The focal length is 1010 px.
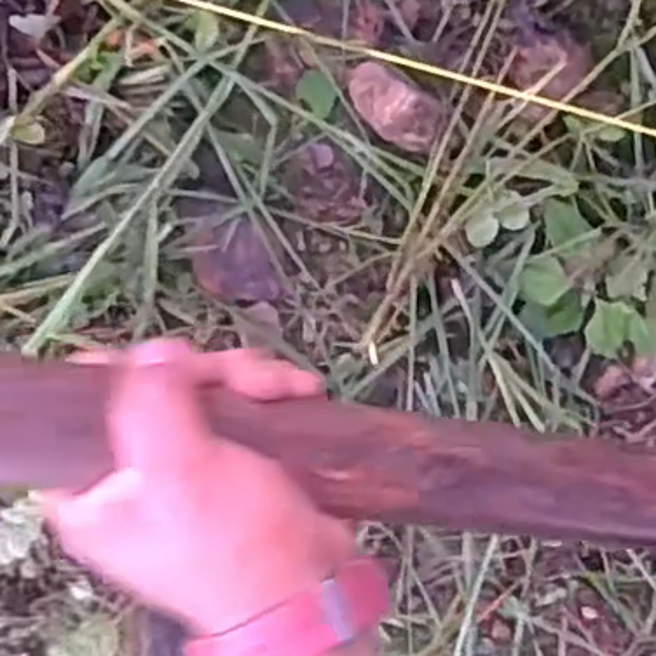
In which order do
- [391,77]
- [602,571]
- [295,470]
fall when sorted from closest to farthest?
[295,470] < [391,77] < [602,571]

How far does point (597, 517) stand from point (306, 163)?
49.0 centimetres

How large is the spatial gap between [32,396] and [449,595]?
0.686m

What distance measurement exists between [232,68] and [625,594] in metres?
0.598

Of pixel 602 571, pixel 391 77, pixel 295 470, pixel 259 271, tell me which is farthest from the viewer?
pixel 602 571

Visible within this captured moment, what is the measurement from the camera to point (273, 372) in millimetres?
385

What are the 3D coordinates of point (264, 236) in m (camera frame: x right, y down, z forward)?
(-0.051, -0.074, 0.816)

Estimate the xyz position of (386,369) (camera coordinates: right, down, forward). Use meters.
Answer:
(0.052, 0.036, 0.904)

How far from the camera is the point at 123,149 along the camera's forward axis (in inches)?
31.04

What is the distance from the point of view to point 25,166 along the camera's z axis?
2.597 ft

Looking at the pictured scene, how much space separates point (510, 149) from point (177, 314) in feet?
1.022

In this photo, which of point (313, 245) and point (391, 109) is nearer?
point (391, 109)

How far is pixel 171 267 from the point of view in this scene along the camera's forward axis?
0.842 m

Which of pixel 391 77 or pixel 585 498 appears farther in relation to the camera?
pixel 391 77

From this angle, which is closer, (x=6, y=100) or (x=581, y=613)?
(x=6, y=100)

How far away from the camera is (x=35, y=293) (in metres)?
0.833

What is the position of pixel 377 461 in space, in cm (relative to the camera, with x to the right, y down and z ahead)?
(1.9, 5.0, 38.1)

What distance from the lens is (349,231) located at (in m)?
0.833

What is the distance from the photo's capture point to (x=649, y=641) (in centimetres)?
96.4

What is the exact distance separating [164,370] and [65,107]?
19.61 inches

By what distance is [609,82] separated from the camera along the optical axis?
0.787 meters

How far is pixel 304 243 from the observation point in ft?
2.786

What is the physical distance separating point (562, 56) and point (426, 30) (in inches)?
4.19
